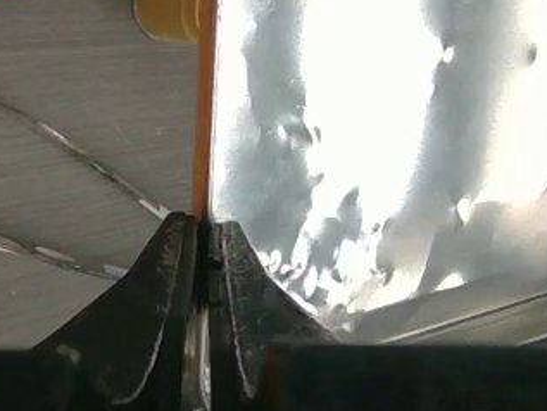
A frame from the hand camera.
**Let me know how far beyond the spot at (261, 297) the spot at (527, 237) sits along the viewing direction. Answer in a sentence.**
Measured from the camera, the spot at (527, 237) sits behind the spot at (261, 297) by 4.4 inches.

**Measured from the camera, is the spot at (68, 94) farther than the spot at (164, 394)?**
Yes

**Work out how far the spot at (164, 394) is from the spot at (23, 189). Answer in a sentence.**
The direct distance between the spot at (164, 394) and the spot at (23, 189) works out to 13.2 inches.

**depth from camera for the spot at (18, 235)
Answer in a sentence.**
The spot at (18, 235) has a depth from the camera of 15.5 inches.

